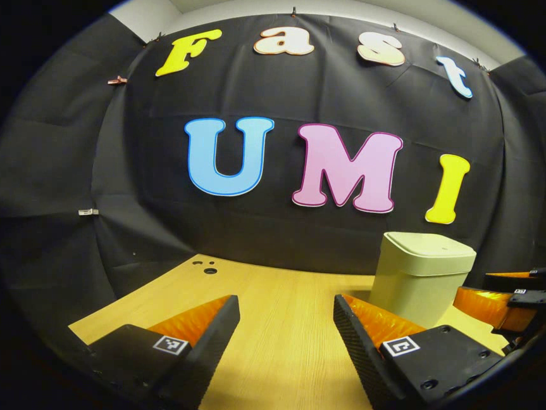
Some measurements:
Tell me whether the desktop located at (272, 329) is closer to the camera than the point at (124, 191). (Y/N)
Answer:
Y
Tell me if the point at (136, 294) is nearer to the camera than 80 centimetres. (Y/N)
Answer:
Y
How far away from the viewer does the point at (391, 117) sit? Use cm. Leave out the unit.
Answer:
54.7
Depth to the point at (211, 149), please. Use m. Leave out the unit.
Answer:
0.676
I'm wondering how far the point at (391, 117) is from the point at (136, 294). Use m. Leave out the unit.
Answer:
1.083
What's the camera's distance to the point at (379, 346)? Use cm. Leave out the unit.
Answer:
6.9
